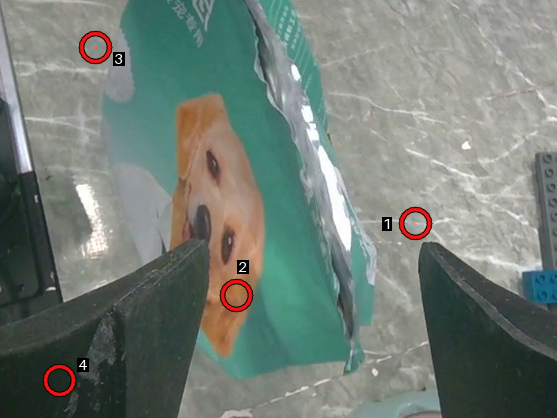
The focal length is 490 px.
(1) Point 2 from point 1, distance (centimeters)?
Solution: 34.4cm
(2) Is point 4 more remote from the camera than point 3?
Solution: No
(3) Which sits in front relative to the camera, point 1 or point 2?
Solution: Point 2
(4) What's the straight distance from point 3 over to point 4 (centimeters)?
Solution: 51.3cm
